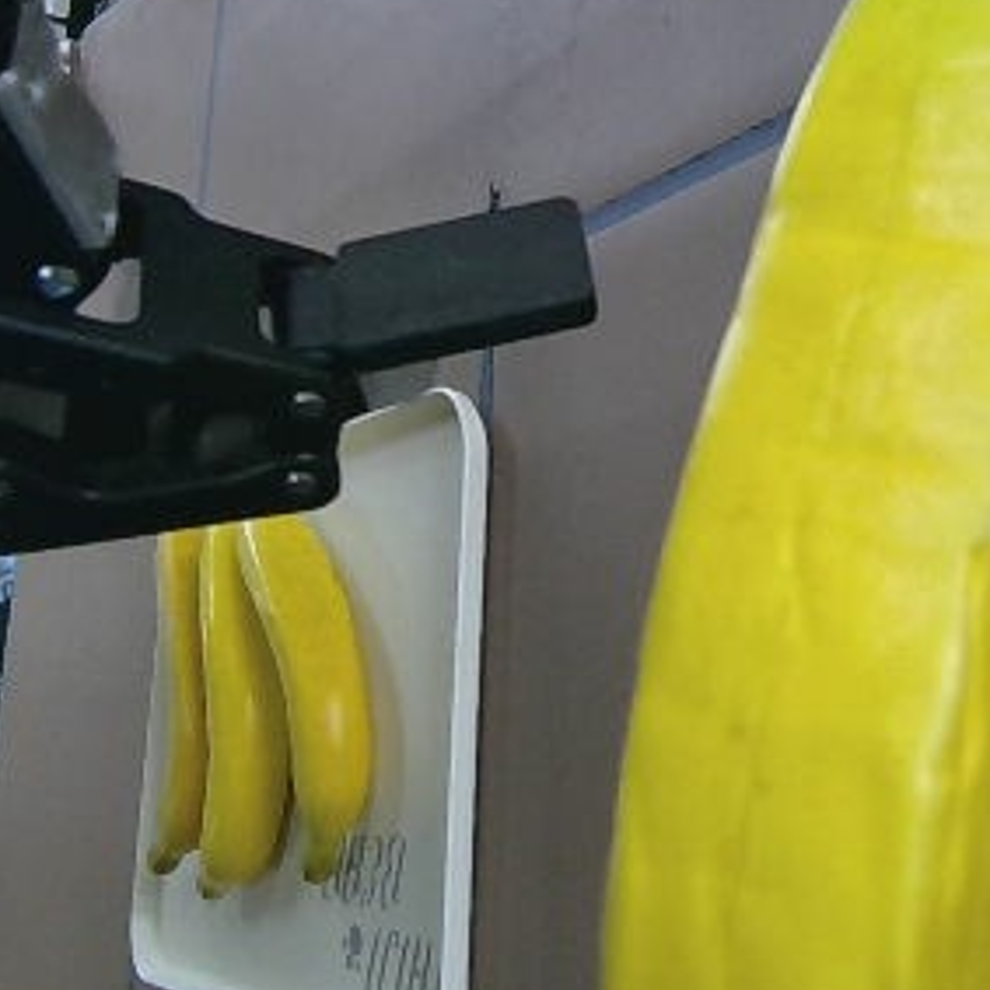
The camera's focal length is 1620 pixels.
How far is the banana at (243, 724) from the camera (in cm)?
74.9
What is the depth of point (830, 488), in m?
0.12
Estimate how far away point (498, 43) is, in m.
0.72
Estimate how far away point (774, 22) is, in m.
0.54
